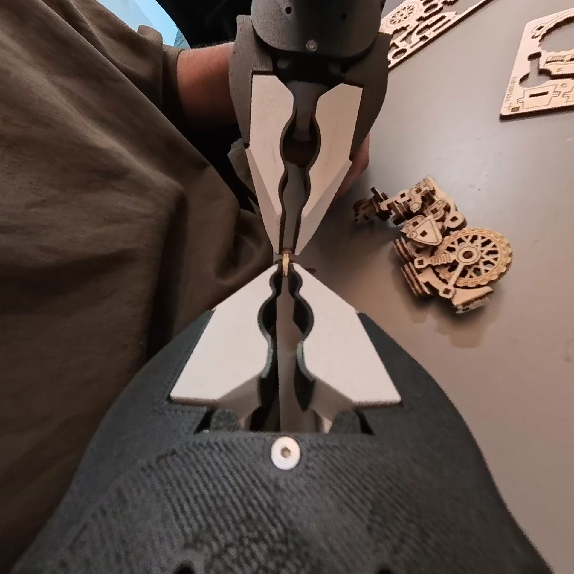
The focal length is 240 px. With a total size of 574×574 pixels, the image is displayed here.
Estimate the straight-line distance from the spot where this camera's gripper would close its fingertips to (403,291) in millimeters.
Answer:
81

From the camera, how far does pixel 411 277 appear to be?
147mm

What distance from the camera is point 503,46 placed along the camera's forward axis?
7.50 inches

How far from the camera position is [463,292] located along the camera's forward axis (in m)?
0.13

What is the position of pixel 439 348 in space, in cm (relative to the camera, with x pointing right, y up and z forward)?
(8.9, -3.6, 14.0)

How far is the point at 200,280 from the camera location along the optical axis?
208 millimetres

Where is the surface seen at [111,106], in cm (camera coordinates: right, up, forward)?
(-14.9, 15.4, 20.6)

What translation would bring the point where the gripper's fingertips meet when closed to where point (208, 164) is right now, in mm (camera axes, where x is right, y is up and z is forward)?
(-93, 131, 132)

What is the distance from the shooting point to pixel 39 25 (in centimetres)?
16.5

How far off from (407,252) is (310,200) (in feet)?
0.23

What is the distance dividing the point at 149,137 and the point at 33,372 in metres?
0.22

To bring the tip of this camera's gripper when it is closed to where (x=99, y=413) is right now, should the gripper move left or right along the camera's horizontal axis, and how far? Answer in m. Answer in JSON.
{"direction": "left", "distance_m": 0.110}

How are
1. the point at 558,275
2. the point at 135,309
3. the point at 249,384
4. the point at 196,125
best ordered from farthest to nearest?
the point at 196,125
the point at 135,309
the point at 558,275
the point at 249,384

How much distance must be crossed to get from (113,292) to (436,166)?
249 millimetres

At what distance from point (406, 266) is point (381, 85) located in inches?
4.16

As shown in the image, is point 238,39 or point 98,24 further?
point 98,24

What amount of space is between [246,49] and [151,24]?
477.4 cm

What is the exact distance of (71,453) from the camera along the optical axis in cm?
12.9

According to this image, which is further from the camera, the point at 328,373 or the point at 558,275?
the point at 558,275

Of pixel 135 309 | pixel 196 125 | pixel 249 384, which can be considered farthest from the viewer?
pixel 196 125

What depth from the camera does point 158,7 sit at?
3.18 metres

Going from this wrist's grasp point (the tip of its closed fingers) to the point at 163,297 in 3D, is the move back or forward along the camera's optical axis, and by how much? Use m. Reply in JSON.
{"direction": "forward", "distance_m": 0.041}

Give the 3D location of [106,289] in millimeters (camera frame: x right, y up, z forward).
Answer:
(-119, -2, 158)

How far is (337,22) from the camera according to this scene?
13.3cm

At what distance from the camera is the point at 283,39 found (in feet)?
0.44

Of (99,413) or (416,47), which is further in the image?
(416,47)

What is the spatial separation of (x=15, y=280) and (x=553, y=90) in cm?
34.5
